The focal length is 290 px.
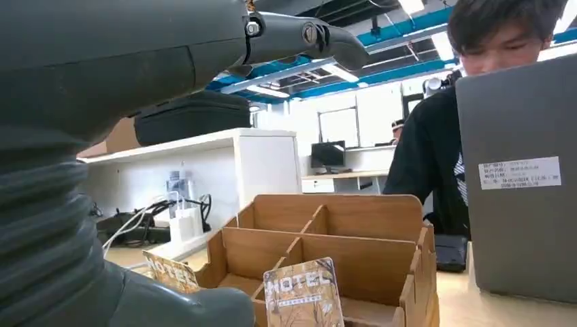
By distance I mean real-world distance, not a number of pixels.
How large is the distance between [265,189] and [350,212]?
34.8cm

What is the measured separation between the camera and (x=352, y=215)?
0.938 feet

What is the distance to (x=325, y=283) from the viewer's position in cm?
17.1

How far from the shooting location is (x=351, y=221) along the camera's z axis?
288 millimetres

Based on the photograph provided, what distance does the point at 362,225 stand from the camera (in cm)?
28.4

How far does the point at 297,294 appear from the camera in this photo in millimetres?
178

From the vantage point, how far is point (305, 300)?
17.5 cm

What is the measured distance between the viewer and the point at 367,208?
276 mm

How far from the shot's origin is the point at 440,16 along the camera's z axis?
3393 millimetres

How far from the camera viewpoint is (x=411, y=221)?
10.26 inches

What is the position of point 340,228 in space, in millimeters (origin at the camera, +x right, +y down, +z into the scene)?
(47, 64, 295)

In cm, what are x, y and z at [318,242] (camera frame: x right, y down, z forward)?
(2.2, 6.7, 25.3)

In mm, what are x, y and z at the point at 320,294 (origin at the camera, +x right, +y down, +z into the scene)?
(16, 76, 171)
